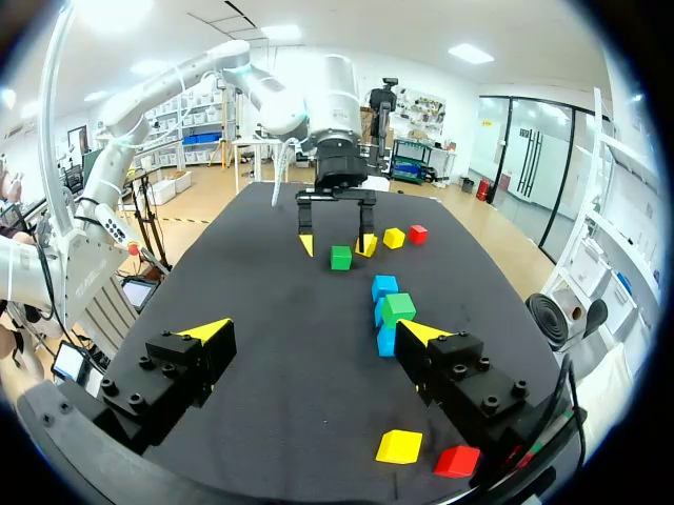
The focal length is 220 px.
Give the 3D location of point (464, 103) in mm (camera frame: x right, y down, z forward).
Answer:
(3103, -3084, 3376)

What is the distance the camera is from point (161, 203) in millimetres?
2289

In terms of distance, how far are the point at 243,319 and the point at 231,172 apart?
12.393 ft

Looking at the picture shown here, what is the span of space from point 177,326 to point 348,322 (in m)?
0.23

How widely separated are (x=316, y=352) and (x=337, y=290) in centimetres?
11.2

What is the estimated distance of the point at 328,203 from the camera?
603 millimetres

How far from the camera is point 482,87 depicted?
3061 millimetres

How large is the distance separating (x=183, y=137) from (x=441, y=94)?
5.49 m

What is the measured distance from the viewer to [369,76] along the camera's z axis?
3.33 meters

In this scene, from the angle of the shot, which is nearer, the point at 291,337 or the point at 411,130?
the point at 291,337

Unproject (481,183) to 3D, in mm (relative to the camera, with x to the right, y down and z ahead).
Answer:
(3246, -1250, 3572)

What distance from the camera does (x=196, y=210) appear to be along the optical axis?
2.19 meters

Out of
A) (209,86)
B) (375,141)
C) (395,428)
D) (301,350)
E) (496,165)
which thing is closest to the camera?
(395,428)

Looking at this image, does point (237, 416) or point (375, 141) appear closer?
point (237, 416)

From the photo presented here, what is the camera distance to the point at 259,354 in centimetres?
22.6

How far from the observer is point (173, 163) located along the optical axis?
3.79 m

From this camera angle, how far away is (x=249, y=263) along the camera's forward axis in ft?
1.20

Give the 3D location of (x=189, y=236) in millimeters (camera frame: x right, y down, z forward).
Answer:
(-1216, -78, 1770)

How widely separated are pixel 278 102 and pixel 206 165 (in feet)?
14.80

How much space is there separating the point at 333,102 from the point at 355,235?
0.897 ft

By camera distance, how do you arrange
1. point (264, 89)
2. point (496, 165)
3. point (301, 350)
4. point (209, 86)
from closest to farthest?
point (301, 350), point (264, 89), point (209, 86), point (496, 165)

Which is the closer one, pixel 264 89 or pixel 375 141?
pixel 264 89

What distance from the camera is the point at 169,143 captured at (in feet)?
7.83
